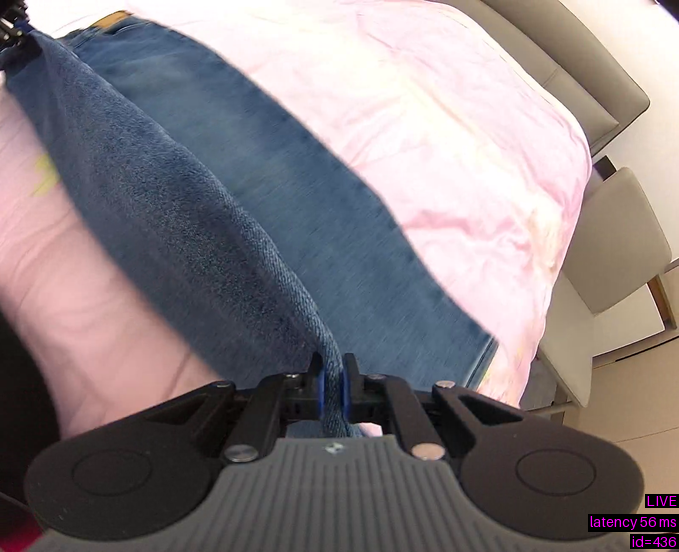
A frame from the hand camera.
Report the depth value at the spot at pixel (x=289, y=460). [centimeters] roughly 5.4 cm
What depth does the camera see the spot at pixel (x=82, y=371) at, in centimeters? roughly 19.4 cm
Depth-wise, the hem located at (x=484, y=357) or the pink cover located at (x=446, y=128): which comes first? the hem
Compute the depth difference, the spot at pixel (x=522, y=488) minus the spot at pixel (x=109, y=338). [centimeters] roughly -17.3 cm
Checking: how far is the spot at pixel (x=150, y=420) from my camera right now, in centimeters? roughly 6.5 cm
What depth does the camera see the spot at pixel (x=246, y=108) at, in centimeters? roughly 37.6 cm
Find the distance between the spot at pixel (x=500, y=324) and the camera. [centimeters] roughly 38.2 cm
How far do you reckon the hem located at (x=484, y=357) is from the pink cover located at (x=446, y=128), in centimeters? roughly 45.6 cm
